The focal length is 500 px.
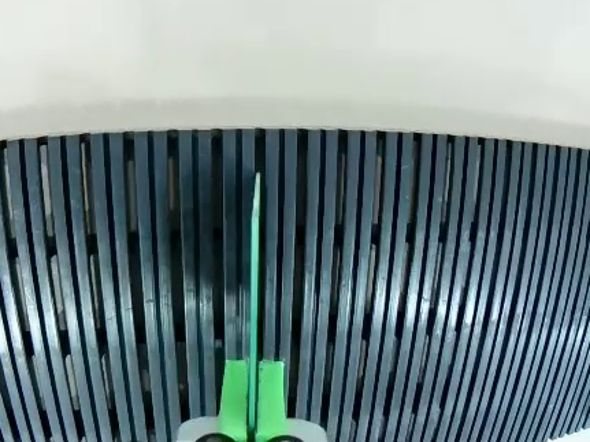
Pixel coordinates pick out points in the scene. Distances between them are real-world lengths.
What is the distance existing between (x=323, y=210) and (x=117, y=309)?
90mm

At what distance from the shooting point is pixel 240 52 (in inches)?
7.49

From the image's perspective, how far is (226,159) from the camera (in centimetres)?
17.5

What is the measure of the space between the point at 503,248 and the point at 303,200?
100 mm

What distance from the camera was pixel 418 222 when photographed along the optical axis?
0.662ft

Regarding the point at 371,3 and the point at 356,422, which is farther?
the point at 356,422

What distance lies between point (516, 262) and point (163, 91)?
6.99 inches

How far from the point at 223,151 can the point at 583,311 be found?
214 mm

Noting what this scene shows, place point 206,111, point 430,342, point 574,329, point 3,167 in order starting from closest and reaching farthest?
point 3,167 → point 206,111 → point 430,342 → point 574,329

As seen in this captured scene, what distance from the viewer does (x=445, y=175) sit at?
0.200 metres

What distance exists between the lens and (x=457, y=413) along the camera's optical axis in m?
0.235

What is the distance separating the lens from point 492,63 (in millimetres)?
218

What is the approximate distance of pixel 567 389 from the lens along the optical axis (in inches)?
10.11

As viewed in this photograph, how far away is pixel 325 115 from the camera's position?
0.673 ft

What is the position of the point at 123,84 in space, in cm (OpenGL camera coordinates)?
(-6.7, 5.5, -18.1)

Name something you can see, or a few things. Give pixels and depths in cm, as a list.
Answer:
- long slotted rack (11, 326): 16.9 cm

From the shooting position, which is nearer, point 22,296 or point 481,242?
point 22,296

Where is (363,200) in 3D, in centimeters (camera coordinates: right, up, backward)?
(2.7, 0.8, -19.4)
